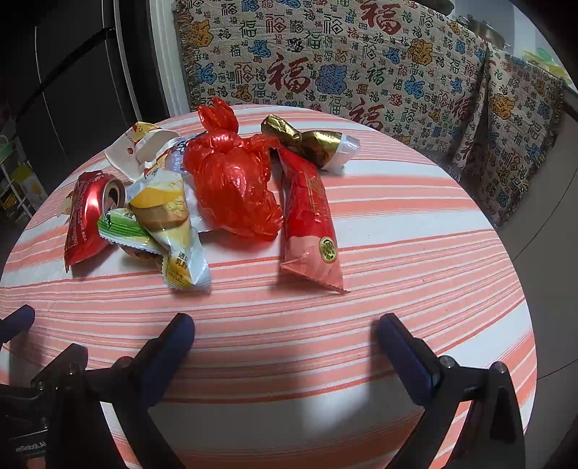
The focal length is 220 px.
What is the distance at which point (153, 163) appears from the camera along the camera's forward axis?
172 millimetres

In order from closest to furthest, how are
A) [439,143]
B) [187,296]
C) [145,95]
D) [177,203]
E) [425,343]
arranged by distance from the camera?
[425,343] < [177,203] < [187,296] < [145,95] < [439,143]

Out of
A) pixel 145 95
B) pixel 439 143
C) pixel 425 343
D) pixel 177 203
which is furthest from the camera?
pixel 439 143

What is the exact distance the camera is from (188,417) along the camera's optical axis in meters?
0.083

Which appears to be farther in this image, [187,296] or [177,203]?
[187,296]

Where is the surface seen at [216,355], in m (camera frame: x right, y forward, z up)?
(-0.036, 0.105, -0.058)

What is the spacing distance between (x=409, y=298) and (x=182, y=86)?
2.339 feet

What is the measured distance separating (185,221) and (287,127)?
0.120 meters

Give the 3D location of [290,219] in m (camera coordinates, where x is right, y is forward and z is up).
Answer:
(0.003, 0.127, 0.016)

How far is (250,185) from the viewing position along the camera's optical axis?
0.107 m

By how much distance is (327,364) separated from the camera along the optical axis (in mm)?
103

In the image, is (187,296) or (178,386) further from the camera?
(187,296)

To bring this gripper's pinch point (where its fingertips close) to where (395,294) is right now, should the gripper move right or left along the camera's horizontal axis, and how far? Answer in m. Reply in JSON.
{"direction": "right", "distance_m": 0.067}

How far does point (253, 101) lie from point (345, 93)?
26.7cm

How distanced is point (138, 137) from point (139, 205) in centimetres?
12.3

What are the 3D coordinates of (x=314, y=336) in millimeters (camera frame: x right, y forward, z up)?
(16, 112, -48)

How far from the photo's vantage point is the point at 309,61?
43.7cm

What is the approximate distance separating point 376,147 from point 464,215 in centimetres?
12.5

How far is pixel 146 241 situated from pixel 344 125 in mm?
277

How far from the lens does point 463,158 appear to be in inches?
21.73

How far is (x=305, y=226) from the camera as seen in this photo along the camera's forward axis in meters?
0.117

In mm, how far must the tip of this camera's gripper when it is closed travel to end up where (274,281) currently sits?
18

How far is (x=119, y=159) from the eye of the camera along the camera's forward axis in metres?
0.165

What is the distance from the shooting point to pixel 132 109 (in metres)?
0.449

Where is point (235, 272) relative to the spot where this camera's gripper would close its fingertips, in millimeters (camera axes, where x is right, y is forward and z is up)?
(-32, 4, 21)

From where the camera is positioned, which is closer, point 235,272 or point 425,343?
point 425,343

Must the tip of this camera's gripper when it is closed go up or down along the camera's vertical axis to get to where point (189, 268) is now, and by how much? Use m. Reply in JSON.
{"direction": "up", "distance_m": 0.026}
